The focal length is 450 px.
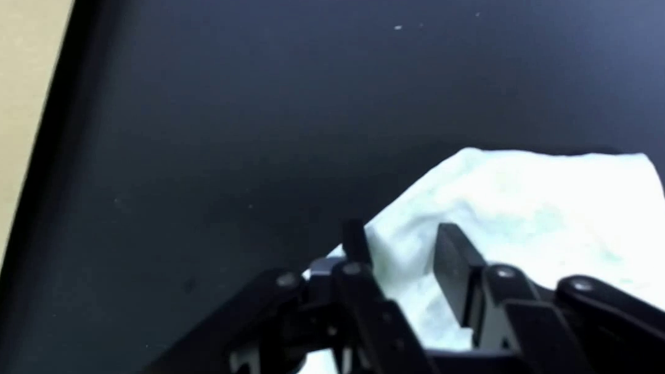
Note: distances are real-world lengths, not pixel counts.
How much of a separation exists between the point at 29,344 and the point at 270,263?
0.151 m

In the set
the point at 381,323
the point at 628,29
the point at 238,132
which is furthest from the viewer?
the point at 238,132

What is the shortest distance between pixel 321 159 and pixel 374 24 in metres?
0.057

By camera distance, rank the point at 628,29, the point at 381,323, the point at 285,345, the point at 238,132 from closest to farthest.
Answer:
the point at 381,323 → the point at 285,345 → the point at 628,29 → the point at 238,132

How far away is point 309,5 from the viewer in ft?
0.571

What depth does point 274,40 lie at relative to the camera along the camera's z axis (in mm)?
180

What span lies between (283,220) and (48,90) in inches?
4.48

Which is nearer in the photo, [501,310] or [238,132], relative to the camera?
[501,310]

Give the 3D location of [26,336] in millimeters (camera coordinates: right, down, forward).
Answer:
(-167, 82, 241)

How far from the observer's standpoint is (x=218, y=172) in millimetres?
199

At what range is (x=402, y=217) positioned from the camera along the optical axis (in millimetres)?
180

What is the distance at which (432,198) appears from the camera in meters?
0.176

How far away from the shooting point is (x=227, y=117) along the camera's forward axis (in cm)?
19.1

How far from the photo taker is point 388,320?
96mm

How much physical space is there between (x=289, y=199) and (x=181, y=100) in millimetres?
62

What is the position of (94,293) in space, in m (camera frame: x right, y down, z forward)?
(-0.121, 0.054, 0.226)

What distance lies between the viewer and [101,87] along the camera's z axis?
0.645 feet

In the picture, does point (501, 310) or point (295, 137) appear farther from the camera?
point (295, 137)

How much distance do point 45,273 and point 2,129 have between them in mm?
76

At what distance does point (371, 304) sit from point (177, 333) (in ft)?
0.517

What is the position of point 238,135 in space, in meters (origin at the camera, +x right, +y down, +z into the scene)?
(-0.040, -0.022, 0.193)

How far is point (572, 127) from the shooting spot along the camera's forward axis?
0.172m

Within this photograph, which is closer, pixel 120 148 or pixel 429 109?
pixel 429 109
